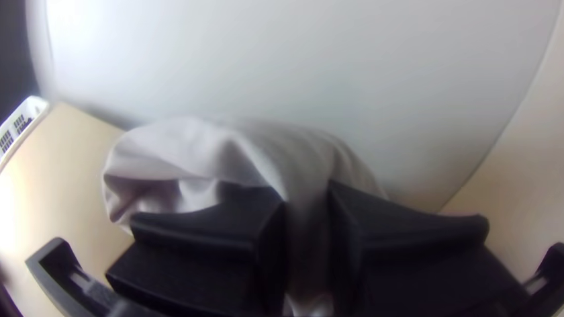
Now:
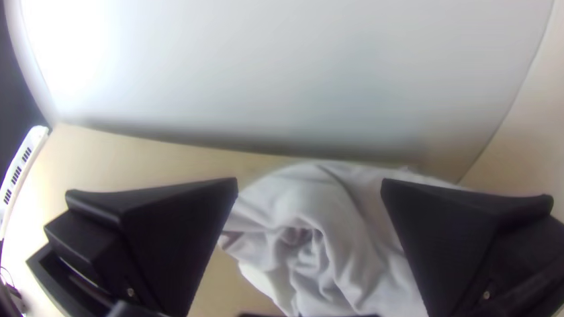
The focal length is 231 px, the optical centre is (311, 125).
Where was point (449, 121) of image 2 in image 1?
[424, 175]
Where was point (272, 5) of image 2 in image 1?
[306, 63]
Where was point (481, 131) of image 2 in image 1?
[450, 185]
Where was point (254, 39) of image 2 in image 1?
[284, 85]
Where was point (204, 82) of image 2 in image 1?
[228, 109]
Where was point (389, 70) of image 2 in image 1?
[384, 130]
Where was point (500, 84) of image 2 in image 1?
[472, 149]
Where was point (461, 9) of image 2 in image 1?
[451, 89]
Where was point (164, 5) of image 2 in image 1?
[210, 33]
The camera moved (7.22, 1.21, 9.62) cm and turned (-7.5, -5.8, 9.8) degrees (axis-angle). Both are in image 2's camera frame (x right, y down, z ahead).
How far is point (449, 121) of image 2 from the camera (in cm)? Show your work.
Same point in image 1: (424, 175)
Lens distortion: too large to triangulate
Depth by eye ≈ 49.3 cm
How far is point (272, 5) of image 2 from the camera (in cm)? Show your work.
Same point in image 1: (306, 63)
Lens distortion: too large to triangulate
Depth by eye ≈ 34.1 cm
